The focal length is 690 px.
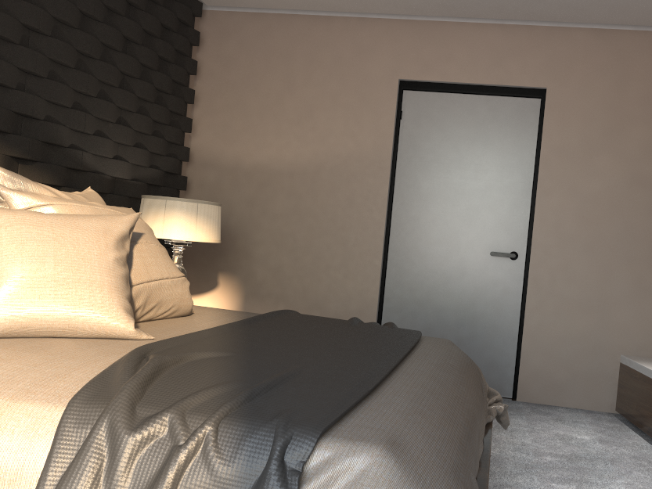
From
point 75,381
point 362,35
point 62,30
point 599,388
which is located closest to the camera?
point 75,381

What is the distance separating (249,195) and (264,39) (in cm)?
110

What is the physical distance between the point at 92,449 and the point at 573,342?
142 inches

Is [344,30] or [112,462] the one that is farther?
[344,30]

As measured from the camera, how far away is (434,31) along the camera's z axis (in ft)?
15.2

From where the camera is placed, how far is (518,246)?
4.51 metres

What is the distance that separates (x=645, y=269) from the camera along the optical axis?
4.24 m

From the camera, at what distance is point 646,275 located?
424 centimetres

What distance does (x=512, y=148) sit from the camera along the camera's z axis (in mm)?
4536

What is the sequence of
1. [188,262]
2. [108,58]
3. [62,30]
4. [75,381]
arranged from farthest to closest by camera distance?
[188,262] → [108,58] → [62,30] → [75,381]

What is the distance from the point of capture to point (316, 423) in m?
1.42

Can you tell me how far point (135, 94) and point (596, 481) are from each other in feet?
10.8

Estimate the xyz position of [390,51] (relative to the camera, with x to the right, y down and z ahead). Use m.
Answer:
(0.44, -1.32, 4.72)

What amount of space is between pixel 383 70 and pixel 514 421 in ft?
8.13

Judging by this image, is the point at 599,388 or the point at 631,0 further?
the point at 599,388

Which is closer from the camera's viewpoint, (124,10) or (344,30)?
(124,10)

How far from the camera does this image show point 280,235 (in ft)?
16.1

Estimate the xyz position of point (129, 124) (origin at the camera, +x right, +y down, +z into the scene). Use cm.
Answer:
(-114, -70, 423)

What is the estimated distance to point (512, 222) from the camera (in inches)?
178

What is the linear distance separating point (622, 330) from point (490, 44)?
209 cm

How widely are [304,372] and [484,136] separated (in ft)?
10.6

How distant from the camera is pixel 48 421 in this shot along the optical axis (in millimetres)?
1520

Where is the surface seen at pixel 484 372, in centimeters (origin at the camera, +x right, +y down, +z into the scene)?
(107, 87, 456)
